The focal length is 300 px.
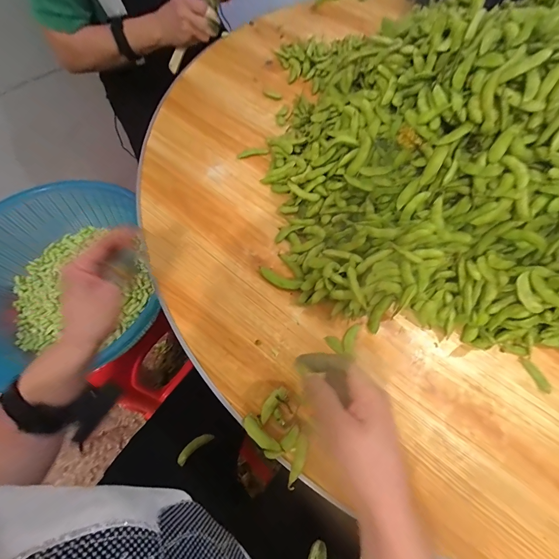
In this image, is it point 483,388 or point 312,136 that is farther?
point 312,136

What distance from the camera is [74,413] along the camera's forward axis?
13.14 inches

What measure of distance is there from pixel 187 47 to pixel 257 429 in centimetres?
77.3

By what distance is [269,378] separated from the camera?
358 millimetres

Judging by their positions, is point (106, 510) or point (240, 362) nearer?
point (106, 510)

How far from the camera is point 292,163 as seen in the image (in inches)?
18.52

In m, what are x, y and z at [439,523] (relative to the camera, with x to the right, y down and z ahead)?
(0.161, 0.246, 0.299)

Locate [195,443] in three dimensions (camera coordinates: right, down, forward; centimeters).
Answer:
(-12.8, 25.1, 45.3)

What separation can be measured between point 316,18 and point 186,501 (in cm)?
94.5

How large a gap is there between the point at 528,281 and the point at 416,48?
12.95 inches

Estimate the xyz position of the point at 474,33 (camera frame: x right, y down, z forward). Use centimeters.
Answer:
(23.1, -29.1, 35.1)

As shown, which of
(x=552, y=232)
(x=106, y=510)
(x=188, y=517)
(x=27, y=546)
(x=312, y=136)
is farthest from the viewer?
(x=312, y=136)

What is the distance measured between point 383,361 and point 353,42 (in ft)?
1.942

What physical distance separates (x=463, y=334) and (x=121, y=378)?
66.7 centimetres

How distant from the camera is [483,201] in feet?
1.171

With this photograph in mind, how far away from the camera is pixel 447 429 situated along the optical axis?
338 millimetres

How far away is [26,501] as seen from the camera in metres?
0.227

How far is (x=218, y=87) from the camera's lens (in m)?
0.531

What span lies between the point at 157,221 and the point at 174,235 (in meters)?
0.035

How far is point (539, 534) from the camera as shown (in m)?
0.298

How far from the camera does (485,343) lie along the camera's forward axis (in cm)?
37.2

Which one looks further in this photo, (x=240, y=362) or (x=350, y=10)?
(x=350, y=10)

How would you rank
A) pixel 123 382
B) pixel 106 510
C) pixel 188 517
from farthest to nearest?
pixel 123 382, pixel 188 517, pixel 106 510
